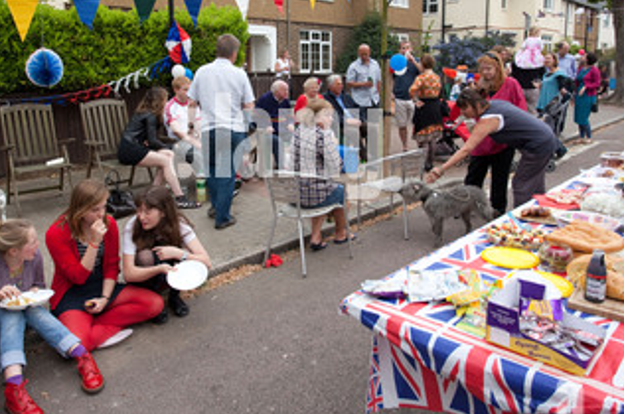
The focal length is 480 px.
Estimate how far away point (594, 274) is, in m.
1.805
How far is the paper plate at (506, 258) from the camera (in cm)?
231.6
